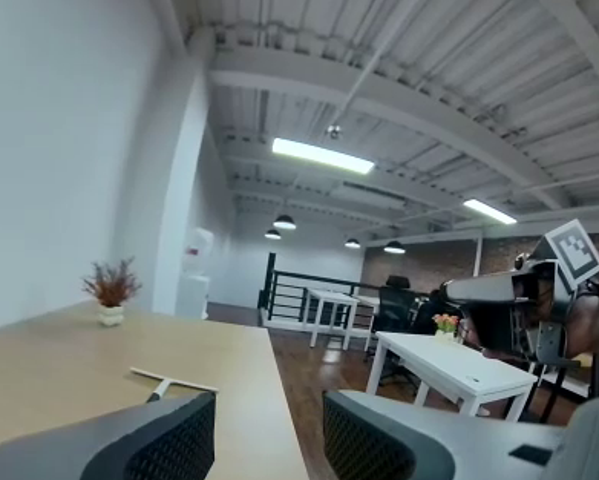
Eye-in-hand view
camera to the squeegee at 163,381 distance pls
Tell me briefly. The range from the camera to the squeegee at 163,381 is 0.44 m.
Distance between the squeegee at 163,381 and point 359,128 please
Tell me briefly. Going straight from the squeegee at 163,381 to point 359,128 covers 3.34 m.
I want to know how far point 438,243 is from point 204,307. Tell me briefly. As the crow flies, point 438,243 to point 204,307 is 5.83 m.
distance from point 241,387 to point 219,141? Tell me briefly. distance from point 241,387 to point 219,141 is roughly 3.54 m
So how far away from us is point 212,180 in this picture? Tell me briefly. Point 212,180 is at a depth of 3.54 m.
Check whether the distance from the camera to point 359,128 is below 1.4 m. Nope
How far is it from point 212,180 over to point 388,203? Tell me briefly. The distance from point 212,180 to point 388,203 is 3.49 m.
